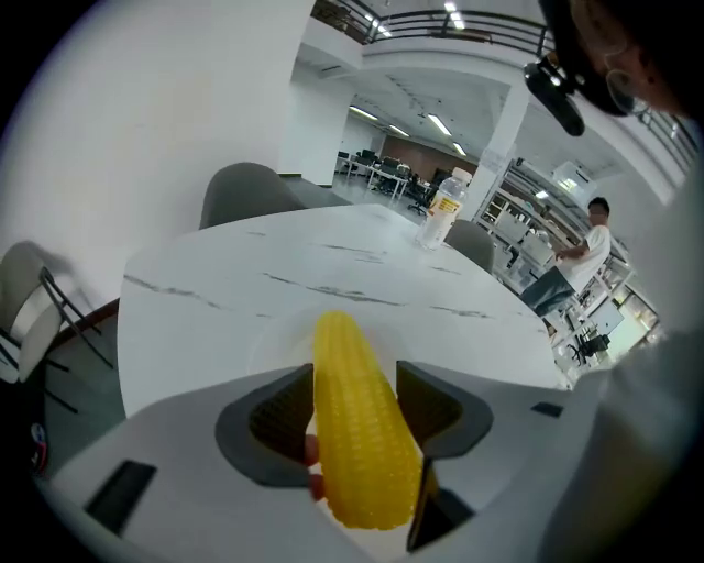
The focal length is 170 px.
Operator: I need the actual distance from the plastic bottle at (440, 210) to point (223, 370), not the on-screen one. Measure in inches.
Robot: Approximately 16.6 in.
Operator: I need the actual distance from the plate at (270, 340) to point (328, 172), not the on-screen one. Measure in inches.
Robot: Approximately 194.4 in.
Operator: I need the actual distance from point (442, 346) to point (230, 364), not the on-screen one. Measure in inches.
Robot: Approximately 9.2 in.
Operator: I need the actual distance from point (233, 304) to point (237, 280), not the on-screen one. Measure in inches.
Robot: Approximately 1.4 in.
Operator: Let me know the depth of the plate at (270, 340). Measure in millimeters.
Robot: The depth is 144 mm.
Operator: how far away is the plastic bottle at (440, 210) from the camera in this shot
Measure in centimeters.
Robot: Maybe 31.1 cm.
